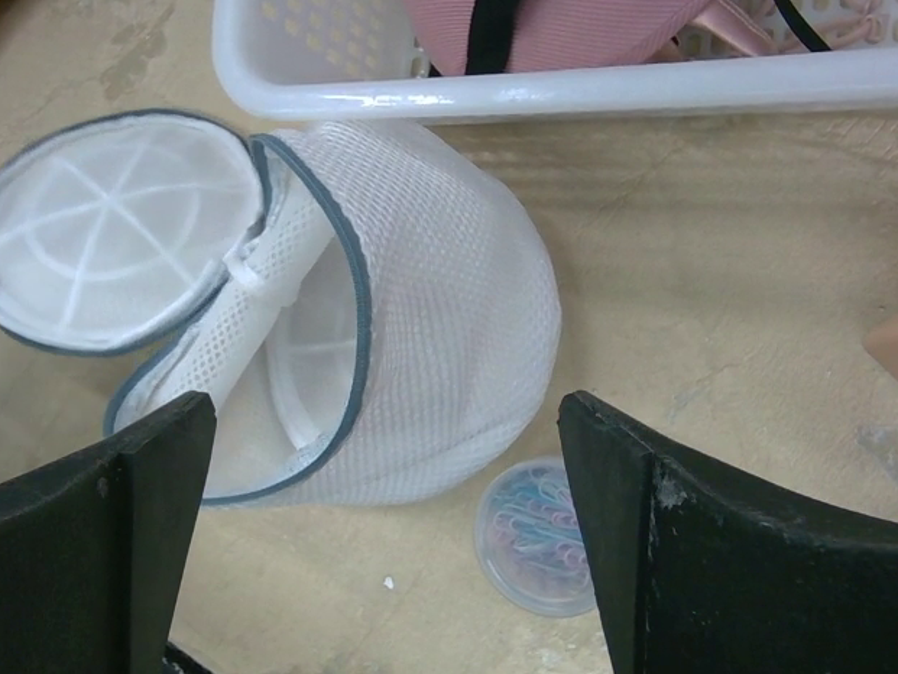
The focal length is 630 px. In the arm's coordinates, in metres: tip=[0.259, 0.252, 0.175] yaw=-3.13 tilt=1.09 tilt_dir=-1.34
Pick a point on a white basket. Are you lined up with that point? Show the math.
White basket: pixel (318, 55)
Spot straight below the gripper: (490, 415)
Error right in the image: about -0.070 m
Error up in the image: about 0.162 m
Image right, in the arm's axes = (cos(yaw), sin(yaw)) = (cos(-3.13), sin(-3.13)) = (-1.000, -0.012)
Image up, in the arm's axes = (-sin(yaw), cos(yaw)) = (0.012, -1.000)
Move = error right * image right + error up * image up = -0.070 * (-1.000, -0.012) + 0.162 * (0.012, -1.000) = (0.072, -0.161) m
New position = tip + move = (0.259, 0.252) + (0.072, -0.161) = (0.331, 0.091) m
Length of the move = sqrt(0.072^2 + (-0.161)^2) = 0.176 m
Lined up (within 0.02 m)? 0.176 >= 0.02, so no
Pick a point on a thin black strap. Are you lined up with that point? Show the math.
Thin black strap: pixel (796, 19)
Spot straight below the gripper: (490, 415)
Error right in the image: about 0.121 m
Error up in the image: about 0.150 m
Image right, in the arm's axes = (cos(yaw), sin(yaw)) = (cos(-3.13), sin(-3.13)) = (-1.000, -0.012)
Image up, in the arm's axes = (-sin(yaw), cos(yaw)) = (0.012, -1.000)
Move = error right * image right + error up * image up = 0.121 * (-1.000, -0.012) + 0.150 * (0.012, -1.000) = (-0.119, -0.151) m
New position = tip + move = (0.259, 0.252) + (-0.119, -0.151) = (0.140, 0.101) m
Length of the move = sqrt((-0.119)^2 + (-0.151)^2) = 0.192 m
Lined up (within 0.02 m)? 0.192 >= 0.02, so no
